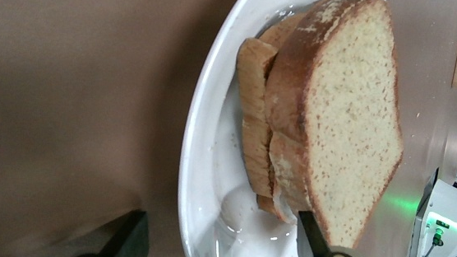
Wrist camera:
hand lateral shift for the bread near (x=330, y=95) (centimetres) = right by 5.0
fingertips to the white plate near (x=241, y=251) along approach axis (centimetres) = 2.7
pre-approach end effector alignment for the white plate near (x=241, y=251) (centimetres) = right by 0.9, down by 3.1
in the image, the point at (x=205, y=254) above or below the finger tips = below
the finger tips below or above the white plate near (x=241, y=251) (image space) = above
